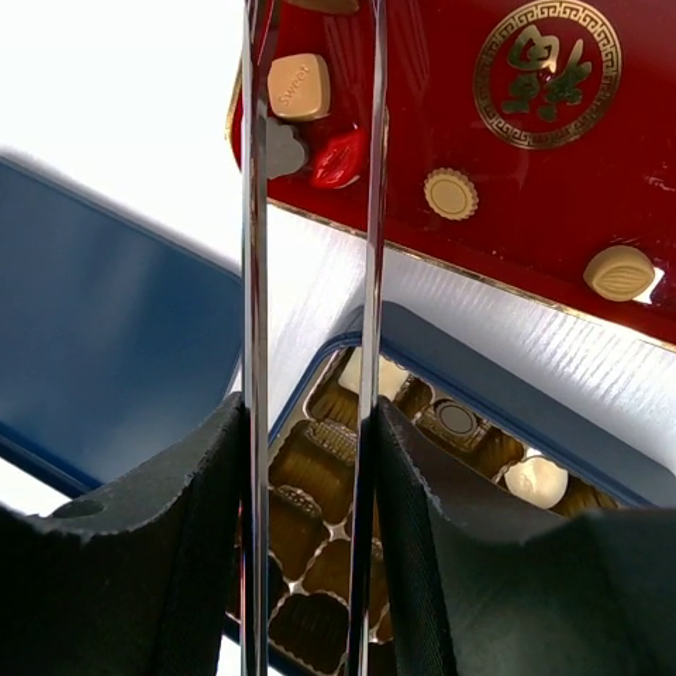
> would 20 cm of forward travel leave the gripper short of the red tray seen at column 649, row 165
Nope
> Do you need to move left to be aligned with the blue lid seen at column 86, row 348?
Yep
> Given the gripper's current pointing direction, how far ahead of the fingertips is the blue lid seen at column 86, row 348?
11.9 cm more.
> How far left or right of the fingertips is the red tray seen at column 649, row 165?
Just about 13.4 cm right.
